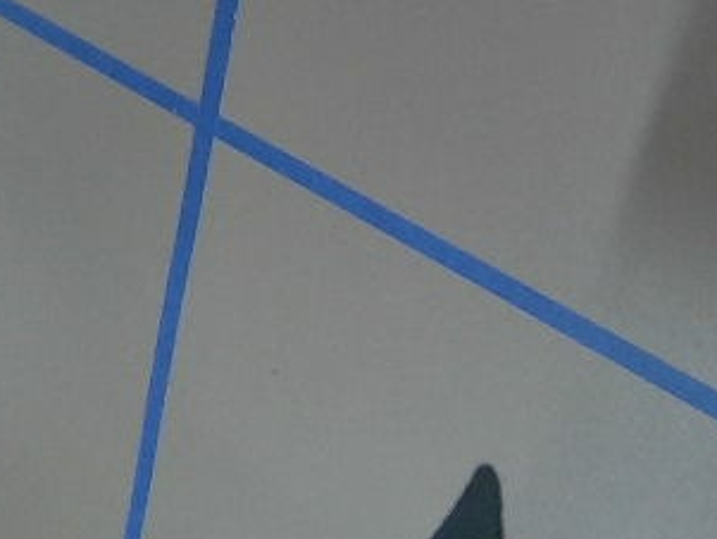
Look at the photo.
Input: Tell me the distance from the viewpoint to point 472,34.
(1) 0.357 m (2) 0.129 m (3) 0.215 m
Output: (1)
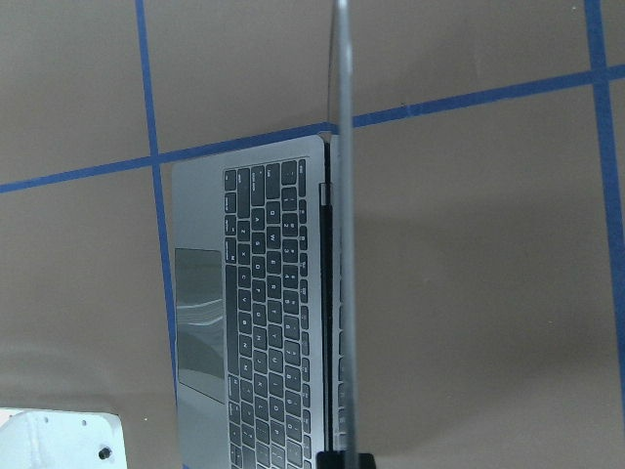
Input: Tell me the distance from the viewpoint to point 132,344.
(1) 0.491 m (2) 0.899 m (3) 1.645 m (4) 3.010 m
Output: (1)
